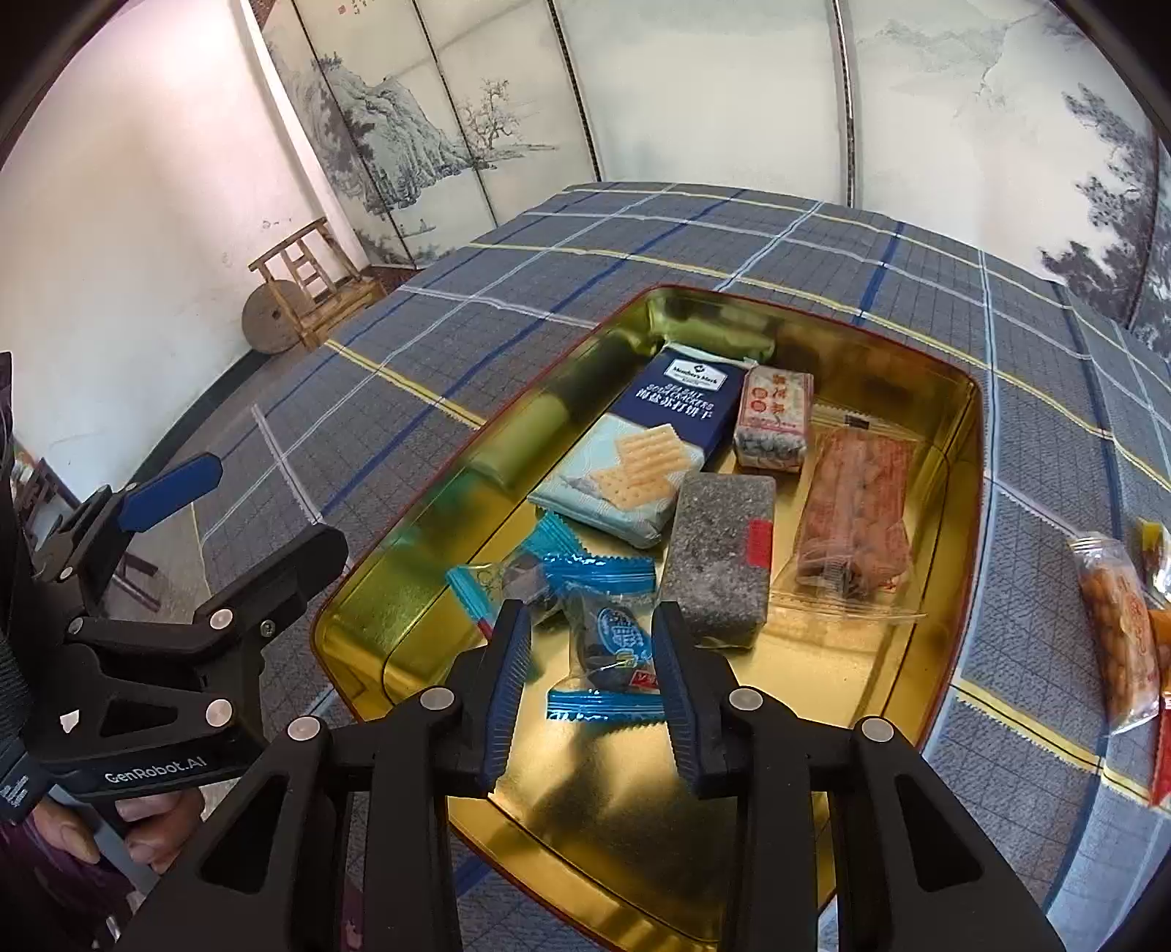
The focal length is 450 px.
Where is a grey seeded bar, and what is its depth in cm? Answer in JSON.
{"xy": [721, 556], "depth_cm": 14.4}
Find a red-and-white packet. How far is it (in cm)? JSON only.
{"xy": [774, 417], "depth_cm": 17.9}
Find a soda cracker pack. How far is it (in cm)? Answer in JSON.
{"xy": [645, 454], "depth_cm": 19.2}
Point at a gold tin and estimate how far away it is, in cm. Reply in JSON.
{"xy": [970, 469], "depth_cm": 12.3}
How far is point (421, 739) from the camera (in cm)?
6.4
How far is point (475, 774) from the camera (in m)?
0.063
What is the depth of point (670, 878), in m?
0.104
